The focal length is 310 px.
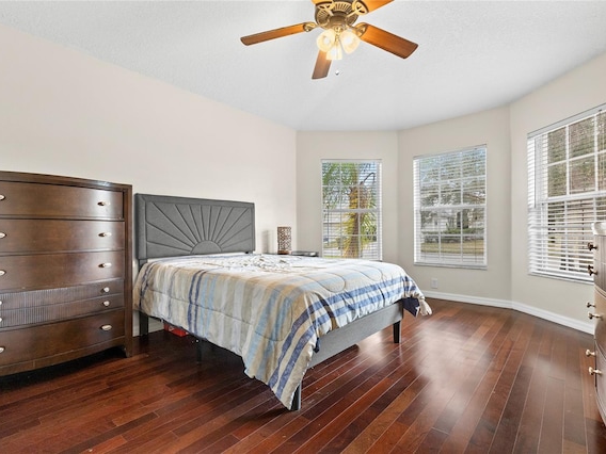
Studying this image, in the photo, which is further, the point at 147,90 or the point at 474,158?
the point at 474,158

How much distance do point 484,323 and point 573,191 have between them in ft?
5.54

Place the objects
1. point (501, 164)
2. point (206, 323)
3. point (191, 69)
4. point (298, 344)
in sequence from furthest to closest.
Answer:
point (501, 164) > point (191, 69) > point (206, 323) > point (298, 344)

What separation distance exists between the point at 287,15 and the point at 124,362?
2933 millimetres

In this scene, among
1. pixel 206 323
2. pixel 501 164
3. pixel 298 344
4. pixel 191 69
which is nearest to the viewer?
pixel 298 344

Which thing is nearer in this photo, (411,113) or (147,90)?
(147,90)

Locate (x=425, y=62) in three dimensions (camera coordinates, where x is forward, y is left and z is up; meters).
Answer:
(3.01, -1.15, 1.56)

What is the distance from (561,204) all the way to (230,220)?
3.81m

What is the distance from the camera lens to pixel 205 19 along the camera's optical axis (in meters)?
2.34

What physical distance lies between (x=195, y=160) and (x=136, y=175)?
733 millimetres

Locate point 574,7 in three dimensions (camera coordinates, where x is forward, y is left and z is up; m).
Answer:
(2.33, -1.96, 1.58)

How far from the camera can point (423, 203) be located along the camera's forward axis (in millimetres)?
4937

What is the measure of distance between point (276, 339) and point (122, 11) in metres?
2.55

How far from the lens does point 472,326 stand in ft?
11.1

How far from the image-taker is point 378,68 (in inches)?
123

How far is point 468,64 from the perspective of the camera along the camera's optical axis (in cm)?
307

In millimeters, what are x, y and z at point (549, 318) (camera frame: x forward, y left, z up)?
(3601, -2759, -1022)

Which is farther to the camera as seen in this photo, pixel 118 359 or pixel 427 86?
pixel 427 86

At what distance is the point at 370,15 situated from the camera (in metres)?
2.32

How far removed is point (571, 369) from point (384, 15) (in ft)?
9.61

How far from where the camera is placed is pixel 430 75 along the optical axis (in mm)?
3270

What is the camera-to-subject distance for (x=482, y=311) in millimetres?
4008

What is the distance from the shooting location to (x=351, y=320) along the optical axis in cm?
206
